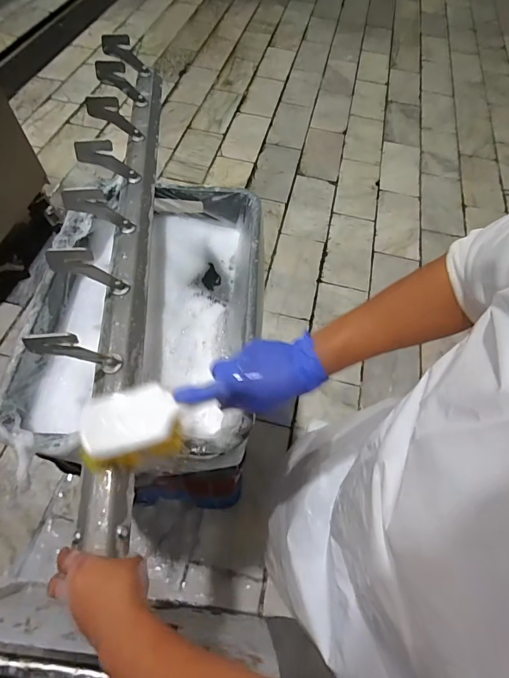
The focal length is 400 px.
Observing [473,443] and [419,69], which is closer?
[473,443]

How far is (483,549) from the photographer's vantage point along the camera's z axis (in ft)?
0.70

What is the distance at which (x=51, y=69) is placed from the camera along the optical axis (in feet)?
6.51

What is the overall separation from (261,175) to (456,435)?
169.5cm

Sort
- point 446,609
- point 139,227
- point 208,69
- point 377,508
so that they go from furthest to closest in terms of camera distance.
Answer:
point 208,69
point 139,227
point 377,508
point 446,609

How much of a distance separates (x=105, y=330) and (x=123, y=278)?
0.281 feet

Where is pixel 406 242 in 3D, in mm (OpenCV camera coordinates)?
(632, -419, 1600)

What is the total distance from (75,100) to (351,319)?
7.336ft

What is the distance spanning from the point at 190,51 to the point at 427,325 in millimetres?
2467

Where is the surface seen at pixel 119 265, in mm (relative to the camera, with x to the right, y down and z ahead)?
(-222, -129, 649)

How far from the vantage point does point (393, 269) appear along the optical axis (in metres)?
1.53

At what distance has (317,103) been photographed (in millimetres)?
1992

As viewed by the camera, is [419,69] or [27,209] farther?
[419,69]

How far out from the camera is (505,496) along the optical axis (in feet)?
0.69

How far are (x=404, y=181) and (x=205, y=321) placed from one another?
148.8 centimetres

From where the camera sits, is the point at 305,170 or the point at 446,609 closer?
the point at 446,609

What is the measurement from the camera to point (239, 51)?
2111 millimetres

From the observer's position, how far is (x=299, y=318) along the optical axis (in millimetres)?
1448

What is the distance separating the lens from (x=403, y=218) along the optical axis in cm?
166.2

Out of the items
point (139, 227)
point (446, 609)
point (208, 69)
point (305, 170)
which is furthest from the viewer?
point (208, 69)

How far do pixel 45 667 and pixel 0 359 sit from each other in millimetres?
1068

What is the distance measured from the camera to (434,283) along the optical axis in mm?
403

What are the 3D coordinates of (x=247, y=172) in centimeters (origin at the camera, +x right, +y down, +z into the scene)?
(-3.1, -78.8, 174.8)
